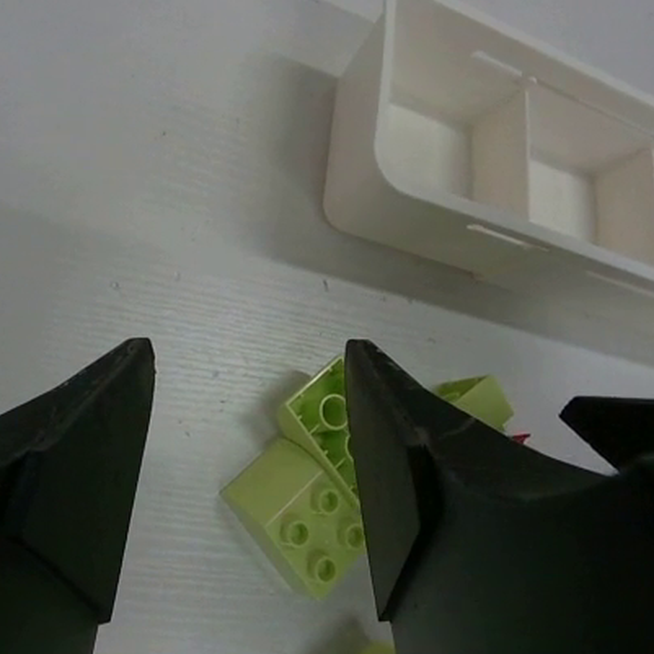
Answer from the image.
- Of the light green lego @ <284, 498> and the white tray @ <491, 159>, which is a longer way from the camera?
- The white tray.
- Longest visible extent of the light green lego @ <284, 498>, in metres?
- Around 0.050 metres.
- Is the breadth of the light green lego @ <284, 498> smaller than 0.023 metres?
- No.
